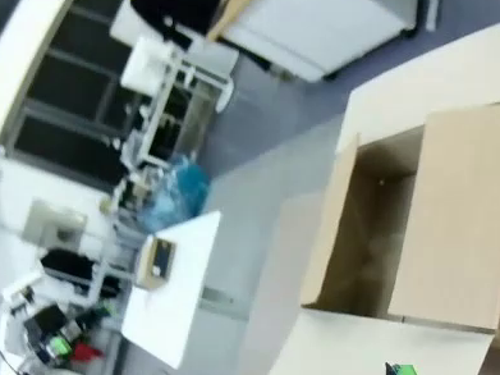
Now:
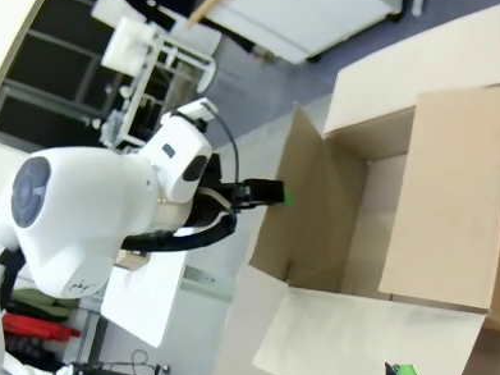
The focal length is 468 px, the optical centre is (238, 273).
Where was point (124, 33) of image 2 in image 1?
[142, 52]
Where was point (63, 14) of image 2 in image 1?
[81, 33]
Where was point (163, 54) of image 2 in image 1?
[181, 73]
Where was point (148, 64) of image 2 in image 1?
[167, 84]
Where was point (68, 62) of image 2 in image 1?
[87, 81]
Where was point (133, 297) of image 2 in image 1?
[153, 317]
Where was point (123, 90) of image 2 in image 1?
[142, 110]
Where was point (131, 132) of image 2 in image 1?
[150, 152]
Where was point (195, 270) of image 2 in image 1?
[213, 291]
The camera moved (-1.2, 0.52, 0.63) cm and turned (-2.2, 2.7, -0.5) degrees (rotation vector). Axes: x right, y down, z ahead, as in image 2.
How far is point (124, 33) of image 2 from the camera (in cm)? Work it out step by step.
In image 1: (142, 52)
Lens distortion: too large to triangulate
Depth by eye ≈ 408.7 cm
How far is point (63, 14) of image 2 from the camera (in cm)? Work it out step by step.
In image 1: (81, 33)
Lens distortion: too large to triangulate
Depth by eye ≈ 429.7 cm
